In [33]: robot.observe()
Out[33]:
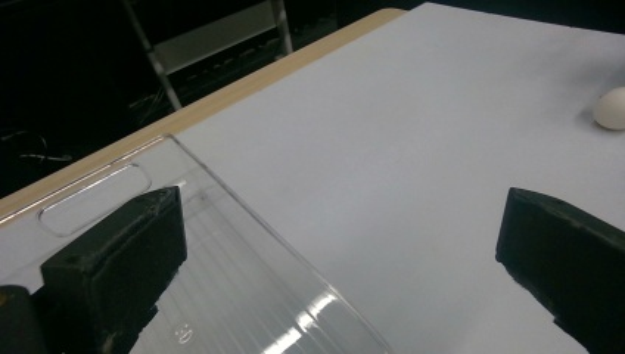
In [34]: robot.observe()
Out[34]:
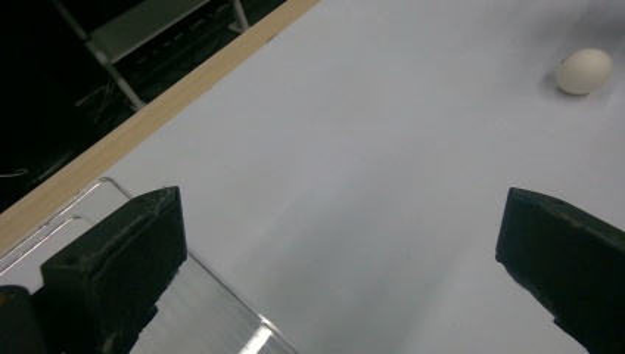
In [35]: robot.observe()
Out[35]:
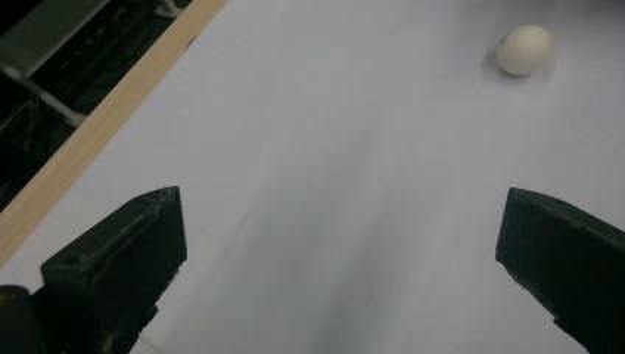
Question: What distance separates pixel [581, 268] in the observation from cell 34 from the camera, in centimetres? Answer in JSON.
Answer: {"value_cm": 7}

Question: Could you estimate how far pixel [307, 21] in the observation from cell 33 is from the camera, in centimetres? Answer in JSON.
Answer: {"value_cm": 216}

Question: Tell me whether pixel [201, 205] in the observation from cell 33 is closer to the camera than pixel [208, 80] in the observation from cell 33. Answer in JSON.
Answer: {"value": true}

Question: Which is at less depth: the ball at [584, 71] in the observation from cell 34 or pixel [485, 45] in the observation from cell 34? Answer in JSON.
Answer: {"value": "ball at [584, 71] in the observation from cell 34"}

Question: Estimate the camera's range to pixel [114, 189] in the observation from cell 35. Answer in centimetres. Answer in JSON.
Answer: {"value_cm": 33}

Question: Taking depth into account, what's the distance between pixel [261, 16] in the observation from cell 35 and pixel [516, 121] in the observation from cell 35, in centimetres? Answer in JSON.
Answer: {"value_cm": 32}

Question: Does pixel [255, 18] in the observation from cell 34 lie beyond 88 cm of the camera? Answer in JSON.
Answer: {"value": true}

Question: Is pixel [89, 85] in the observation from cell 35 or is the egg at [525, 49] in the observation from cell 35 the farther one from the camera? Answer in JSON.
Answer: {"value": "pixel [89, 85] in the observation from cell 35"}

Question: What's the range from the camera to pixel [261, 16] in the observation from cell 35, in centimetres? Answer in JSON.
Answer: {"value_cm": 41}

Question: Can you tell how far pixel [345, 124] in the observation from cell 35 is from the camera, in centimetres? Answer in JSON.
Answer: {"value_cm": 31}

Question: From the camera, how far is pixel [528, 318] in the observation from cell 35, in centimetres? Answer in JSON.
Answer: {"value_cm": 20}

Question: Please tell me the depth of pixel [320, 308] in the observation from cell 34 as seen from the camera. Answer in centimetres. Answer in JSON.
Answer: {"value_cm": 24}

